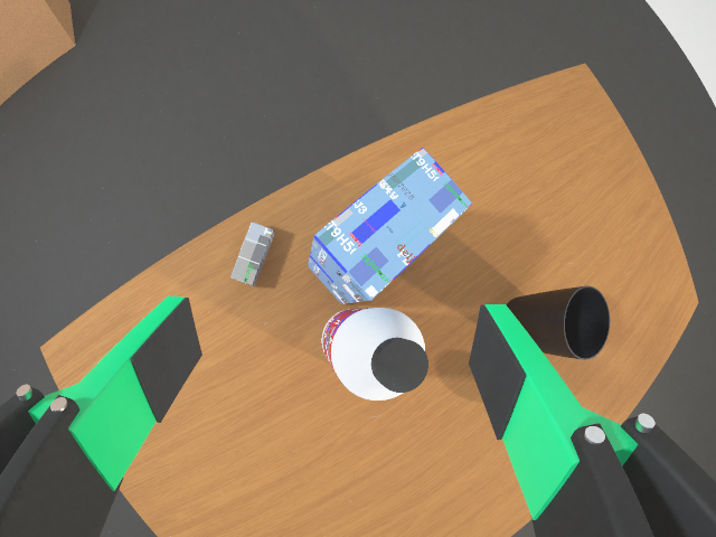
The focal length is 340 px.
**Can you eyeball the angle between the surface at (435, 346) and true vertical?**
90°

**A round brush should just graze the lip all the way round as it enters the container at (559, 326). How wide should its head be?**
2.6 inches

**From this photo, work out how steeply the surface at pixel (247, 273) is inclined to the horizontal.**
0°

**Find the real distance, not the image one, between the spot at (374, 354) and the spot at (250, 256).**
7.1 inches

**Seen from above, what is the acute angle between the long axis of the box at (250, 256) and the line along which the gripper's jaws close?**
73°

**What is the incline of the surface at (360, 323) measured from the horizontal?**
60°

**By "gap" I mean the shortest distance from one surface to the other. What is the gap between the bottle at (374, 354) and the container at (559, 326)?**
5.4 inches

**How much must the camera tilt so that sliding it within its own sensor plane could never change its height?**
12°

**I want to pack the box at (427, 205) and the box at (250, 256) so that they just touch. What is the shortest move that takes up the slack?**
1.7 inches

